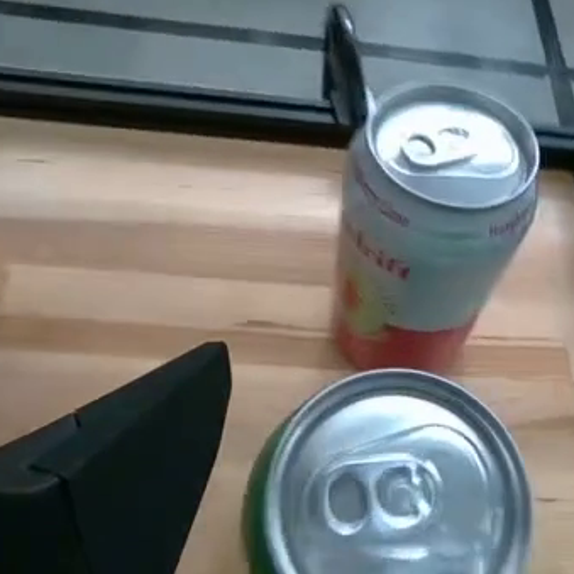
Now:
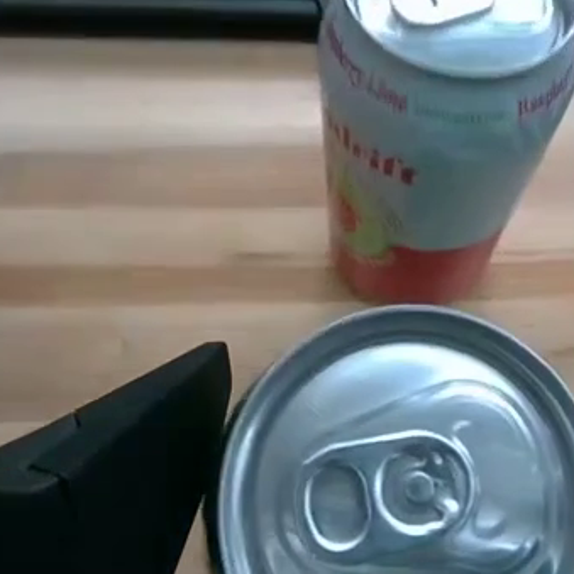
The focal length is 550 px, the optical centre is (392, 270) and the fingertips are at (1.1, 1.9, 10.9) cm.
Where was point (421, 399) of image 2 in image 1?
[407, 435]
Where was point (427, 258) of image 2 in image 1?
[414, 337]
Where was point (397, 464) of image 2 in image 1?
[389, 479]
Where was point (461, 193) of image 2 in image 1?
[443, 289]
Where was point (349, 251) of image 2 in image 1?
[348, 327]
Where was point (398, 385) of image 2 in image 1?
[392, 424]
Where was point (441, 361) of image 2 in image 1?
[423, 410]
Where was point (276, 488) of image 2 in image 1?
[305, 489]
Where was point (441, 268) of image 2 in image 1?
[424, 346]
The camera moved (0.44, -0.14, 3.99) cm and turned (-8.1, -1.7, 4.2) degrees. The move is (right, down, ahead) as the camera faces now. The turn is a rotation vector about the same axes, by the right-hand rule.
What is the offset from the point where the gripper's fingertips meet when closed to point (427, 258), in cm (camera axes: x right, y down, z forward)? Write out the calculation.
In image 1: (414, 337)
Lens distortion: small
Corrected for the turn = (414, 337) rotated by (8.1, 1.7, -4.2) degrees = (432, 257)
Shift in x = 432 - 427 = 5 px, too small to triangulate
Estimated depth ≈ 17.4 cm
Right of the camera = (x - centre x) × depth / focal length = (427 - 392) × 17.4 / 550 = 1.1 cm
Down from the camera = (y - centre y) × depth / focal length = (258 - 270) × 17.4 / 550 = -0.4 cm
From the fingertips = (right, down, depth) - fingertips = (1.1, -0.4, 17.4) - (1.1, 1.9, 10.9) = (0.0, -2.3, 6.5) cm
Would closing now pinch that exact spot? no
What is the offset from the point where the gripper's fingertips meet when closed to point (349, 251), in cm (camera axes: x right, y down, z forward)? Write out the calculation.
In image 1: (348, 327)
Lens distortion: small
Corrected for the turn = (348, 327) rotated by (8.1, 1.7, -4.2) degrees = (366, 252)
Shift in x = 366 - 349 = 17 px
Pixels from centre = 366 - 392 = -26 px
Depth = (focal length × move right - pixels from centre × move ahead) / shift = (550 × 0.44 - (-26) × 3.99) / 17 = (242 - (-103.74)) / 17 = 345.74 / 17 = 20.3 cm
Right of the camera = (x - centre x) × depth / focal length = (349 - 392) × 20.3 / 550 = -1.6 cm
Down from the camera = (y - centre y) × depth / focal length = (251 - 270) × 20.3 / 550 = -0.7 cm
From the fingertips = (right, down, depth) - fingertips = (-1.6, -0.7, 20.3) - (1.1, 1.9, 10.9) = (-2.7, -2.6, 9.4) cm
Would closing now pinch that exact spot? no
